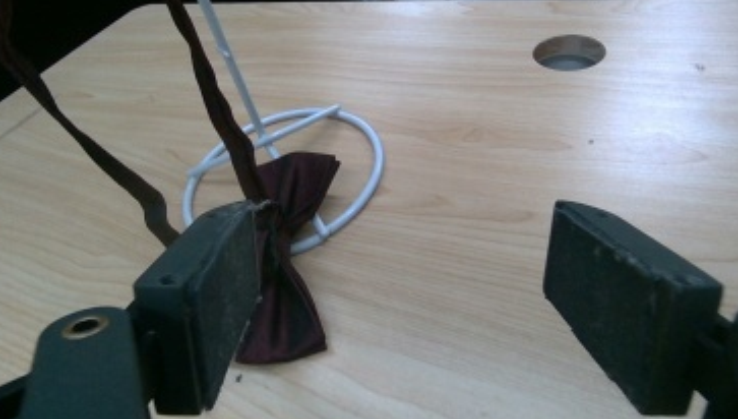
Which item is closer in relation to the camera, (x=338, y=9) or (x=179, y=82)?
(x=179, y=82)

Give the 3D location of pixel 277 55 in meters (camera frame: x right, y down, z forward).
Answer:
(-0.085, -0.143, 0.408)

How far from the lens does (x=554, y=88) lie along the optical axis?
0.975ft

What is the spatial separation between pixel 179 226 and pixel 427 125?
175 mm

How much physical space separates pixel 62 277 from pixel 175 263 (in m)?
0.259

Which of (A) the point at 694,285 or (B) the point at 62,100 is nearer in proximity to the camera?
(A) the point at 694,285

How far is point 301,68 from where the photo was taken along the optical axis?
15.12 inches

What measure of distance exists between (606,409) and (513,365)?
0.120ft

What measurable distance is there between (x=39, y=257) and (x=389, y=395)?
0.255m

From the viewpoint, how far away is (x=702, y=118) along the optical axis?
25.3 cm

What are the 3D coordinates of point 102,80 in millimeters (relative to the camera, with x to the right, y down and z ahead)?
(-277, -134, 454)

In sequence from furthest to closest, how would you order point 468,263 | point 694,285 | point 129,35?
point 129,35, point 468,263, point 694,285

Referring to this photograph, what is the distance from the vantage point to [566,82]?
29.9 cm

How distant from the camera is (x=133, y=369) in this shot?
55 millimetres

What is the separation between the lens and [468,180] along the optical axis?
0.259 meters

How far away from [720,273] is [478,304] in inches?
4.11

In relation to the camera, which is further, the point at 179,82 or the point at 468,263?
the point at 179,82

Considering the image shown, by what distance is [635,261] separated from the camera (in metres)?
0.073

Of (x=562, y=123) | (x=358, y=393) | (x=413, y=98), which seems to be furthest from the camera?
(x=413, y=98)

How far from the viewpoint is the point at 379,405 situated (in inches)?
7.29

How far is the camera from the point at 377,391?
0.189m

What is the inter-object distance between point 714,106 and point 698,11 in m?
0.116

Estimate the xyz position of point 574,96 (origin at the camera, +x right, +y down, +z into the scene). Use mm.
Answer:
(134, -74, 288)
